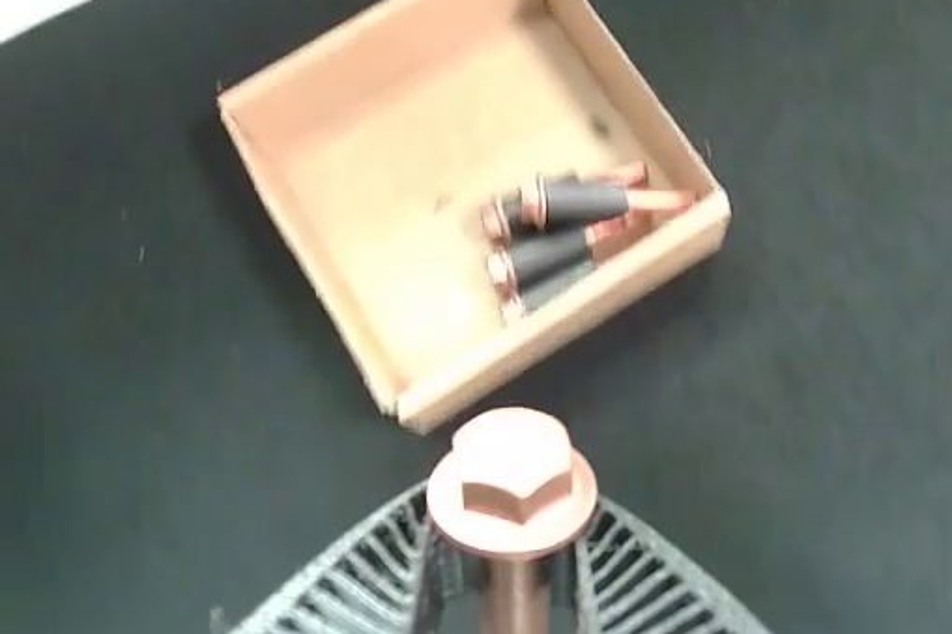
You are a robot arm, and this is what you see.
Considering only width, is the box at pixel (483, 79) too wide to pass between fingers opened to 90 mm?
=> Yes.
Can you tell whether the copper hex-head bolt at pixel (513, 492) is farther from the camera or closer to it than the box at pixel (483, 79)?
=> closer
In the image, should the box at pixel (483, 79) move up or down to reach the copper hex-head bolt?
=> down
